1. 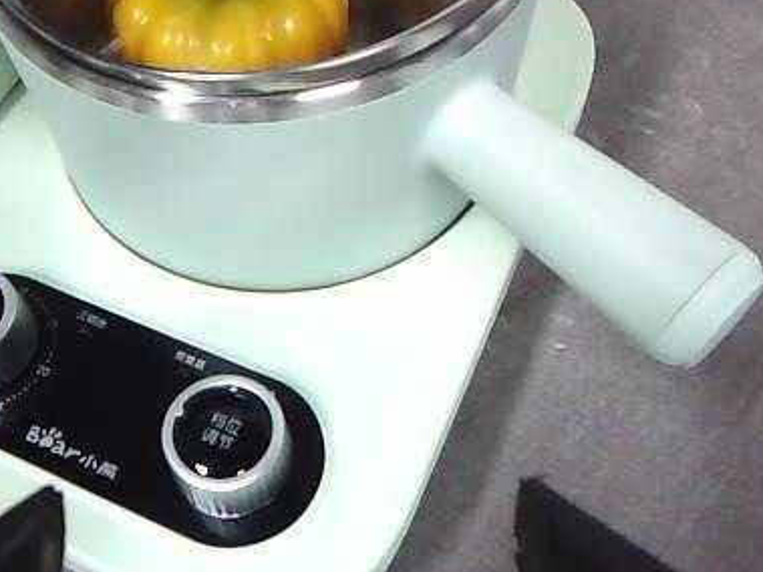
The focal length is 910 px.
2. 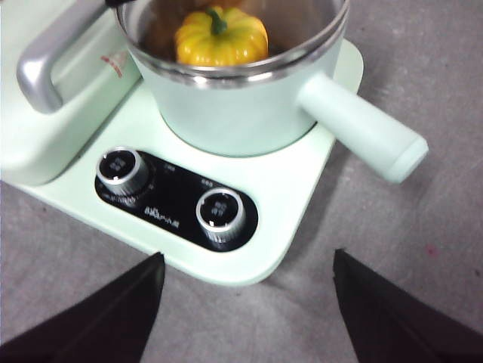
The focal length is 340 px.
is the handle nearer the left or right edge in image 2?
Right
